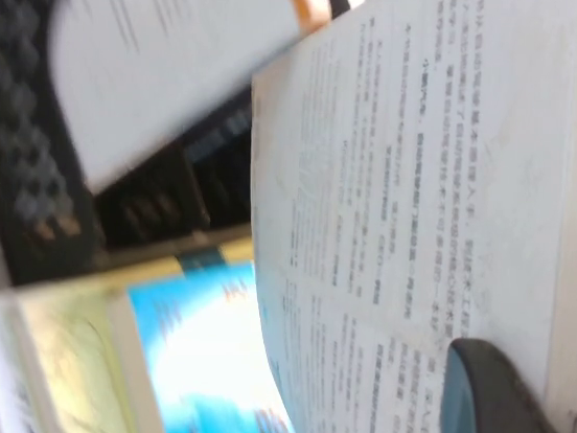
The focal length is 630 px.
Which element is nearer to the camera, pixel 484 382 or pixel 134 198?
pixel 484 382

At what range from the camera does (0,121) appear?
1.313ft

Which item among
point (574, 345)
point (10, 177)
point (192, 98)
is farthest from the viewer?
point (10, 177)

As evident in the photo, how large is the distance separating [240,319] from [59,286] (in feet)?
0.378

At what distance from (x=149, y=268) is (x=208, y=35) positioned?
0.563 feet

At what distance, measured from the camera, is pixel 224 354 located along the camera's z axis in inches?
15.62

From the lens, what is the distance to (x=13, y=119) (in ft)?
1.278

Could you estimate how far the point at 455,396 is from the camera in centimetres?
10.3

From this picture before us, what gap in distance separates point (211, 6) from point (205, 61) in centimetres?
2.2

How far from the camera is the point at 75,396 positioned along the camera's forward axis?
0.350 meters

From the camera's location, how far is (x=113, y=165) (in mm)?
337

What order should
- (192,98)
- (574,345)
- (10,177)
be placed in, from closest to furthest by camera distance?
(574,345) → (192,98) → (10,177)

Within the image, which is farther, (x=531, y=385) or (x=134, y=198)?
(x=134, y=198)

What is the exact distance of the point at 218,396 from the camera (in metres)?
0.385

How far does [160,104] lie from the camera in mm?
300

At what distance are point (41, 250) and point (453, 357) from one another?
0.338 metres

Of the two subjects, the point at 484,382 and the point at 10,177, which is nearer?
the point at 484,382

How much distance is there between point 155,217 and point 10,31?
0.480 ft

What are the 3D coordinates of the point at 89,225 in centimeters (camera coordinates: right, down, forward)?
(-11.4, 0.5, 36.1)

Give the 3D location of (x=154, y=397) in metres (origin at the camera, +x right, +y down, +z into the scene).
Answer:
(-0.077, 0.104, 0.360)

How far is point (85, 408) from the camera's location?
349 mm

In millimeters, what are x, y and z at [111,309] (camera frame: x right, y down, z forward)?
(-106, 55, 377)

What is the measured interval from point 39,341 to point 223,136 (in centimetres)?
16.7
